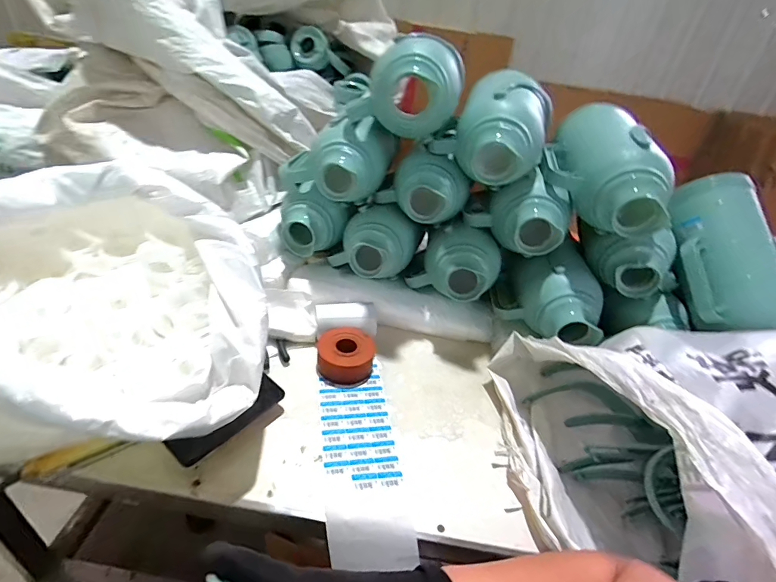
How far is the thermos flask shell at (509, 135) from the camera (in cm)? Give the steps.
Edge pixels: (503, 69), (503, 185)
Physical span ≈ 22.1 cm
Span in the image = 185 - 69 = 116 px
Focal length ≈ 410 px
Distance = focal length × physical span / span in the image = 410 × 22.1 / 116 = 78.1 cm
